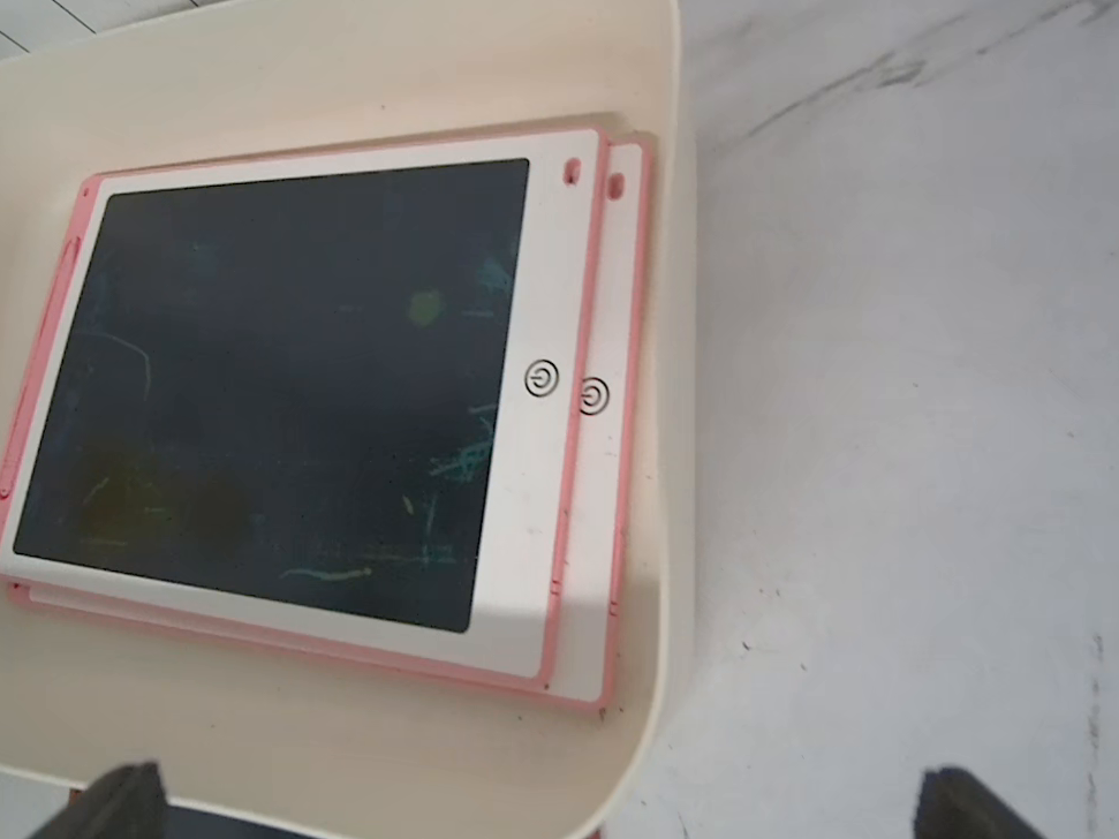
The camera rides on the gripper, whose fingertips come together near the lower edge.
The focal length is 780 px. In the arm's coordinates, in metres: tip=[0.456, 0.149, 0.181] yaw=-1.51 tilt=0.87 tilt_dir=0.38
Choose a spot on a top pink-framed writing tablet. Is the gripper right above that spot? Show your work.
Top pink-framed writing tablet: at (294, 438)
Spot straight below the gripper: (720, 728)
Gap right in the picture ≈ -0.157 m
Gap up in the picture ≈ 0.094 m
Picture right, in the arm's axes = (cos(yaw), sin(yaw)) = (cos(-1.51), sin(-1.51)) = (0.061, -0.998)
Picture up, in the arm's axes = (-sin(yaw), cos(yaw)) = (0.998, 0.061)
Move = gap right × picture right + gap up × picture up = -0.157 × (0.061, -0.998) + 0.094 × (0.998, 0.061) = (0.084, 0.162) m
New position = tip + move = (0.456, 0.149) + (0.084, 0.162) = (0.540, 0.311) m
Length of the move = √(0.084² + 0.162²) = 0.182 m
Lined up (within 0.02 m)? 0.182 ≥ 0.02, so no
